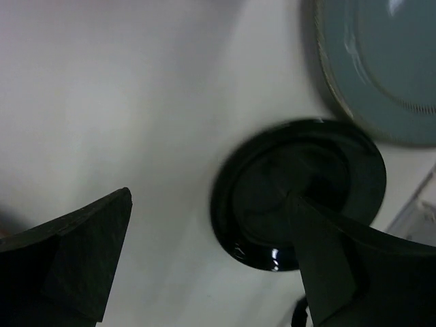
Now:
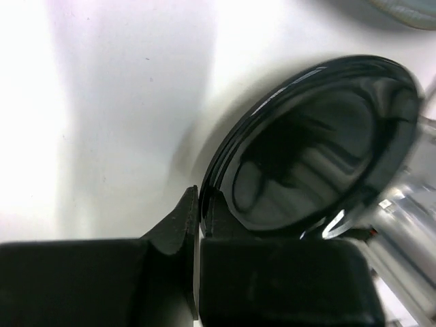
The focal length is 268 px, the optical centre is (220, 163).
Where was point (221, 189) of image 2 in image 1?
moved
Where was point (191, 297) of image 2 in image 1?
on the gripper
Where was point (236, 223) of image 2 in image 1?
on the gripper
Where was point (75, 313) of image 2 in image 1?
on the gripper
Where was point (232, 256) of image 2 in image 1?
on the gripper
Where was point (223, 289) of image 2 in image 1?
on the gripper
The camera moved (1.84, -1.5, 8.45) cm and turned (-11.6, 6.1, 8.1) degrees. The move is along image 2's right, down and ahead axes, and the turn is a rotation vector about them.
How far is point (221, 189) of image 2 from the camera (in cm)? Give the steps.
Match in image 1: it moved, so can't triangulate
Estimated depth ≈ 15.1 cm
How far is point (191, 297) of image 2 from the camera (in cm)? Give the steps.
Match in image 1: it moves with the camera, so can't triangulate
Estimated depth ≈ 8.1 cm
